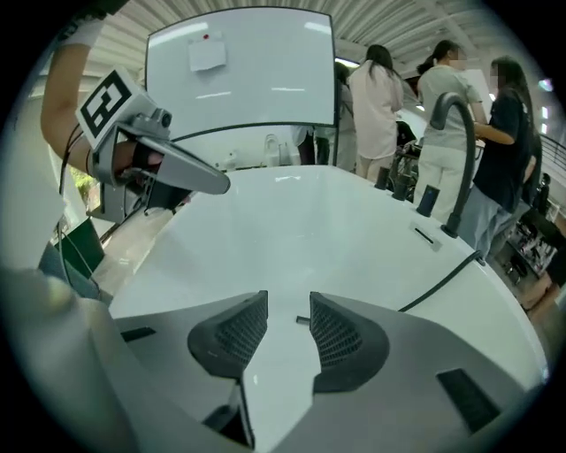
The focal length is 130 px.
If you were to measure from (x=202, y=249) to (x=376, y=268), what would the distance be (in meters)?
0.66

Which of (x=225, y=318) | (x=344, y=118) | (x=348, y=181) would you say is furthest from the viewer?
(x=344, y=118)

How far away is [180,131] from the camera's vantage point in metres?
0.54

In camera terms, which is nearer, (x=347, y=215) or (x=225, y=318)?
(x=225, y=318)

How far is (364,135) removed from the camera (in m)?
0.76

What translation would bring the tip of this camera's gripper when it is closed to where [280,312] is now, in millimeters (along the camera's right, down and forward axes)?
(-15, 306, 403)

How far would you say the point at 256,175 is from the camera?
0.72m

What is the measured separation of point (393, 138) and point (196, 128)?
3.933 ft

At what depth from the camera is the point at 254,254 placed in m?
0.74

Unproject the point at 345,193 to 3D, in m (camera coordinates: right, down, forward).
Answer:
(0.292, -0.171, 0.614)

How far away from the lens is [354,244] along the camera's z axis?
1.767 ft

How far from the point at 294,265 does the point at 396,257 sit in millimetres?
470

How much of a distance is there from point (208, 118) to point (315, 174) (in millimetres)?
705

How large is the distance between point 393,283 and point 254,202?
749mm

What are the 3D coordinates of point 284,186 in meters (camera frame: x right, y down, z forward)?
(-0.009, -0.245, 0.763)

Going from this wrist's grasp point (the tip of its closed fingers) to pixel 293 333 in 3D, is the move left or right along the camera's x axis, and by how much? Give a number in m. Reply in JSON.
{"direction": "right", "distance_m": 0.035}

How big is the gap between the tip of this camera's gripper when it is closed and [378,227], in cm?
46.4

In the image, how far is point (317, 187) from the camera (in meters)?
0.78

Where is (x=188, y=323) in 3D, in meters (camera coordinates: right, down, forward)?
(-0.050, 0.049, 0.051)

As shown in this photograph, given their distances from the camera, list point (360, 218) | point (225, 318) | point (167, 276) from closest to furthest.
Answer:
1. point (225, 318)
2. point (167, 276)
3. point (360, 218)

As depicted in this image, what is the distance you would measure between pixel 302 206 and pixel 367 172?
2.194 ft

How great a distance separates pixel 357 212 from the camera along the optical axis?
0.53 meters

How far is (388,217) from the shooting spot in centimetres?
38.0

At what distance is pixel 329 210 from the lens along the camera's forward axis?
0.74 meters

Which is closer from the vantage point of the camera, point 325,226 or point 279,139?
point 325,226

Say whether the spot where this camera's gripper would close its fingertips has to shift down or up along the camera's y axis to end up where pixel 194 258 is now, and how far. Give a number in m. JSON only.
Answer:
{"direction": "down", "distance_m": 0.061}
